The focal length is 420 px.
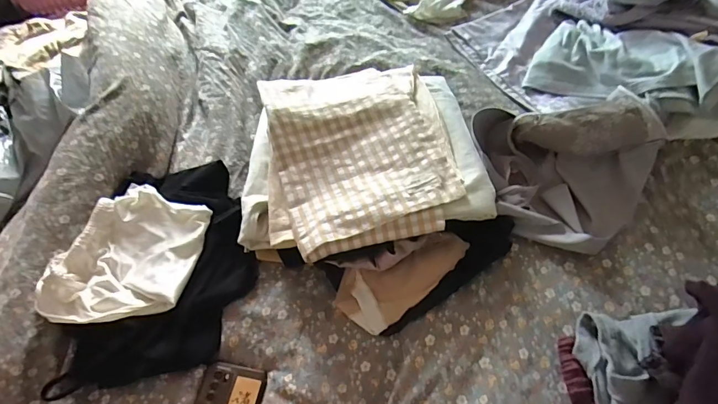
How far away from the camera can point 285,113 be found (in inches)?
24.66

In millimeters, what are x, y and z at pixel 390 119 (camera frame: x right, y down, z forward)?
(47, -123, 633)

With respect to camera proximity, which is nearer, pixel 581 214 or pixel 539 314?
pixel 539 314

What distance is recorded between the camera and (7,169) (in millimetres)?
676

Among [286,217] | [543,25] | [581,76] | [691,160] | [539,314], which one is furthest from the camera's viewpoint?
[543,25]

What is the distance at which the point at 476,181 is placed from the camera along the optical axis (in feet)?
1.84

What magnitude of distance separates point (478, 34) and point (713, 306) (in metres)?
0.62

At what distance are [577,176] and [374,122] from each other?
30.7 centimetres

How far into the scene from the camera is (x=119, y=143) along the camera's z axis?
66.8 centimetres

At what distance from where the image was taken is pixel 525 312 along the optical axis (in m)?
0.52

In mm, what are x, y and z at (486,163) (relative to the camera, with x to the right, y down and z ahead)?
(179, -55, 596)

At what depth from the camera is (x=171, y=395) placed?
0.51m

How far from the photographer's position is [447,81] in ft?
2.54

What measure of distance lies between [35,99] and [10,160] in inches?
4.22

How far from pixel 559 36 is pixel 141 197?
2.471ft

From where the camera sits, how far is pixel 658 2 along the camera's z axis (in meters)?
0.69

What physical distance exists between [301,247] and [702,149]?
2.058 ft

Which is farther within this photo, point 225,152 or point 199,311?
point 225,152

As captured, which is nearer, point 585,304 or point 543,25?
point 585,304

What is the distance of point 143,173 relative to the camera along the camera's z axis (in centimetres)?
66.4

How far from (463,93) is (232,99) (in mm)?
412

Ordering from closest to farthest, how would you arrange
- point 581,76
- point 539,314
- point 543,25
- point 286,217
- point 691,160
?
point 539,314, point 286,217, point 691,160, point 581,76, point 543,25

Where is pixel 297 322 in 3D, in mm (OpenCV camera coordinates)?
(-79, 155, 547)
